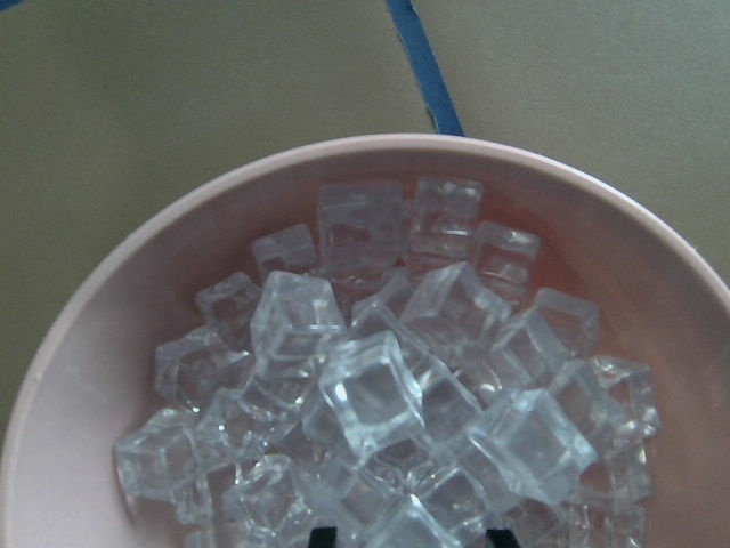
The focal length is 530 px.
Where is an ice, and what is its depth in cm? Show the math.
Location: (226, 303)
Edges: (214, 331), (258, 286)
Size in pixels = √((258 − 214)² + (331 − 286)²) = 63 px
Real size ≈ 2.1 cm
Distance = focal length × real size ÷ size in pixels = 530 × 2.1 ÷ 63 = 17.7 cm
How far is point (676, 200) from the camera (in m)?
0.22
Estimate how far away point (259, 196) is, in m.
0.14
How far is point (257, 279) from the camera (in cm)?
18.1
